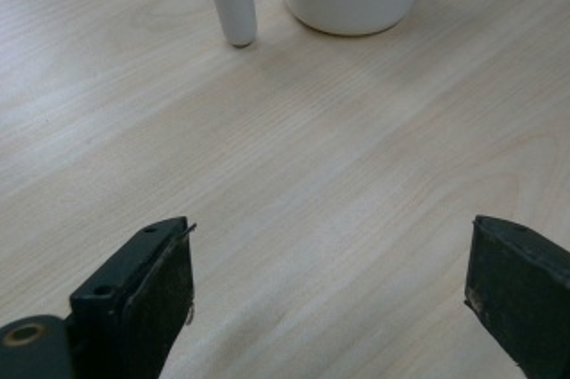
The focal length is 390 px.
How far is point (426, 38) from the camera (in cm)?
19.7
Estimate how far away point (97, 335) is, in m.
0.07
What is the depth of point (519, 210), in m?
0.14
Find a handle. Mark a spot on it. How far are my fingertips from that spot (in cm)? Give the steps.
Where the fingertips would meet: pixel (333, 236), depth ~ 11.4 cm
Handle: pixel (238, 29), depth ~ 18.6 cm
Forward = object depth - fingertip depth = 18.6 - 11.4 = 7.2 cm
Right of the fingertips ~ -3.9 cm
Down from the fingertips ~ -9.5 cm
Distance = sqrt(forward**2 + right**2 + down**2) = sqrt(7.2**2 + (-3.9)**2 + (-9.5)**2) = 12.5 cm
